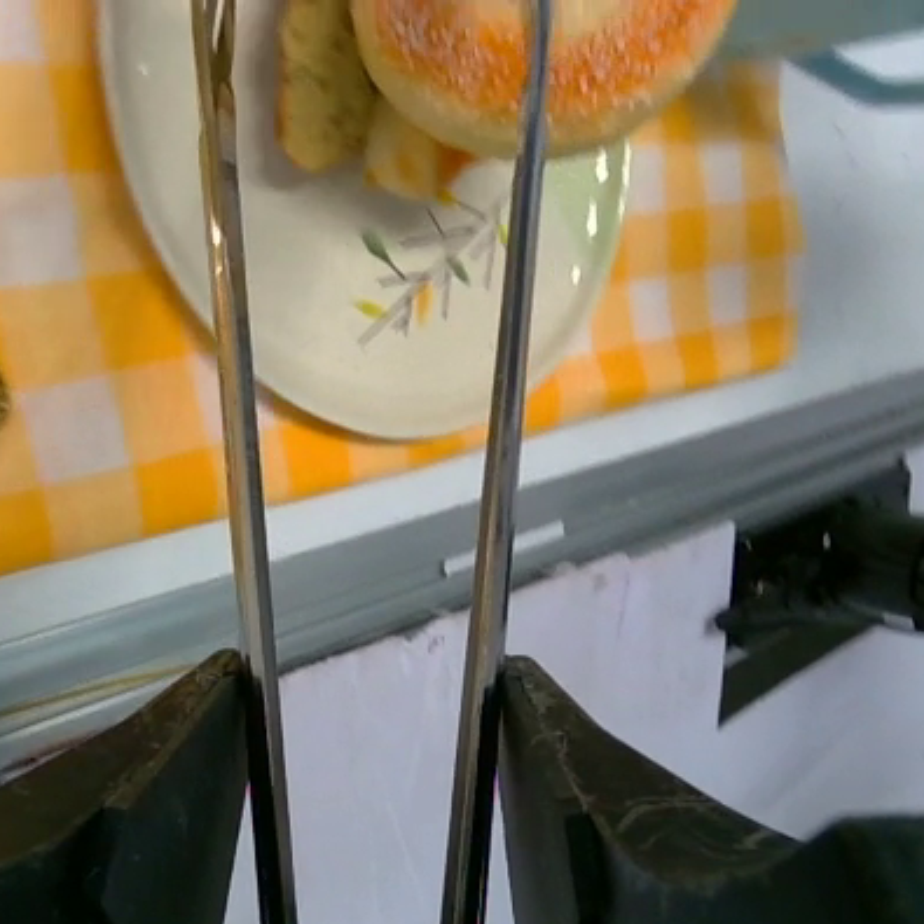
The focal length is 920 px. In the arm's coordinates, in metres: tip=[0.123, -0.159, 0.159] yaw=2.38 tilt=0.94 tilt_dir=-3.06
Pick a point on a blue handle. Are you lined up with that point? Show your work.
Blue handle: at (836, 71)
Where the gripper would land if lowered vertically: (45, 539)
Error right in the picture ≈ 0.313 m
Error up in the picture ≈ 0.160 m
Picture right, in the arm's axes = (cos(yaw), sin(yaw)) = (cos(2.38), sin(2.38)) = (-0.724, 0.690)
Picture up, in the arm's axes = (-sin(yaw), cos(yaw)) = (-0.690, -0.724)
Move = error right × picture right + error up × picture up = 0.313 × (-0.724, 0.690) + 0.160 × (-0.690, -0.724) = (-0.337, 0.100) m
Target = tip + move = (0.123, -0.159) + (-0.337, 0.100) = (-0.214, -0.059) m
Length of the move = √((-0.337)² + 0.100²) = 0.352 m
Lined up (within 0.02 m)? 0.352 ≥ 0.02, so no
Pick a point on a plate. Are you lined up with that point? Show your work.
Plate: at (373, 291)
Where the gripper would land if lowered vertically: (45, 539)
Error right in the picture ≈ 0.111 m
Error up in the picture ≈ 0.070 m
Picture right, in the arm's axes = (cos(yaw), sin(yaw)) = (cos(2.38), sin(2.38)) = (-0.724, 0.690)
Picture up, in the arm's axes = (-sin(yaw), cos(yaw)) = (-0.690, -0.724)
Move = error right × picture right + error up × picture up = 0.111 × (-0.724, 0.690) + 0.070 × (-0.690, -0.724) = (-0.129, 0.026) m
Target = tip + move = (0.123, -0.159) + (-0.129, 0.026) = (-0.006, -0.133) m
Length of the move = √((-0.129)² + 0.026²) = 0.132 m
Lined up (within 0.02 m)? 0.132 ≥ 0.02, so no
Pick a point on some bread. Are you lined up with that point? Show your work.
Bread: at (447, 59)
Where the gripper would land if lowered vertically: (45, 539)
Error right in the picture ≈ 0.081 m
Error up in the picture ≈ 0.120 m
Picture right, in the arm's axes = (cos(yaw), sin(yaw)) = (cos(2.38), sin(2.38)) = (-0.724, 0.690)
Picture up, in the arm's axes = (-sin(yaw), cos(yaw)) = (-0.690, -0.724)
Move = error right × picture right + error up × picture up = 0.081 × (-0.724, 0.690) + 0.120 × (-0.690, -0.724) = (-0.141, -0.031) m
Target = tip + move = (0.123, -0.159) + (-0.141, -0.031) = (-0.018, -0.190) m
Length of the move = √((-0.141)² + (-0.031)²) = 0.144 m
Lined up (within 0.02 m)? 0.144 ≥ 0.02, so no
